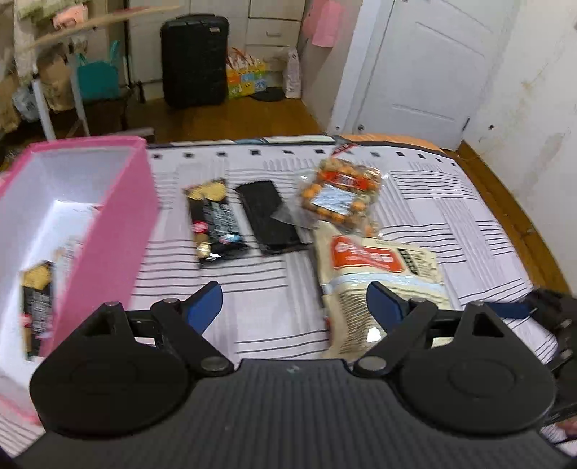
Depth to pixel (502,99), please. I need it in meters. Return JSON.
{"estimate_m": 1.085}
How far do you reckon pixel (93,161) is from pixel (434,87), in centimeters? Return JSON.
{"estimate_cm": 150.6}
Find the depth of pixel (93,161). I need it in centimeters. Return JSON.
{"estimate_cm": 25.5}
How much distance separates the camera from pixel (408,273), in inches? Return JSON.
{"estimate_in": 9.2}
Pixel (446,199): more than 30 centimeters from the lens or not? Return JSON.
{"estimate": true}
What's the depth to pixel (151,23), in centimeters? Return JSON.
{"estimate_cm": 100.3}
